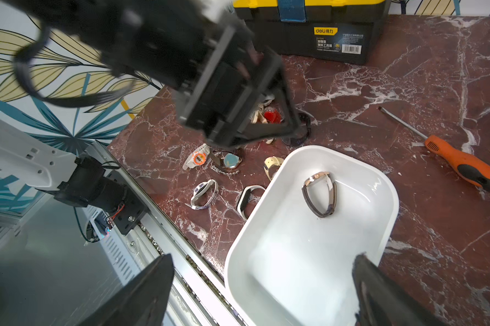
From fingertips to the brown-strapped watch at x=314, y=179, what's the distance (centimetres)?
Answer: 24.6 centimeters
Are my finger tips less than 60 centimeters off from the orange screwdriver?
Answer: yes
